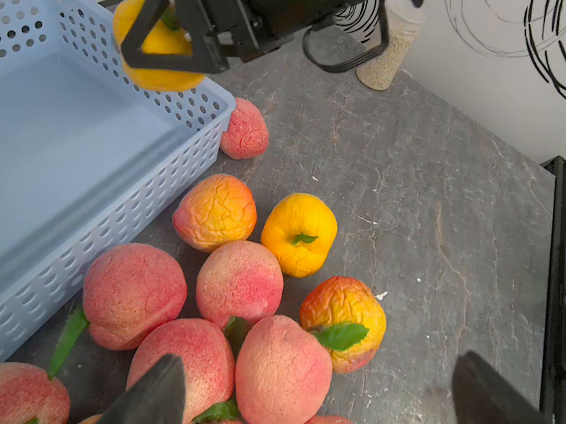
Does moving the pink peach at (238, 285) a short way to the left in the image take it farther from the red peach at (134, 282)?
No.
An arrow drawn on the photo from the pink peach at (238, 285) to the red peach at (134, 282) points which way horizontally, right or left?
Left.
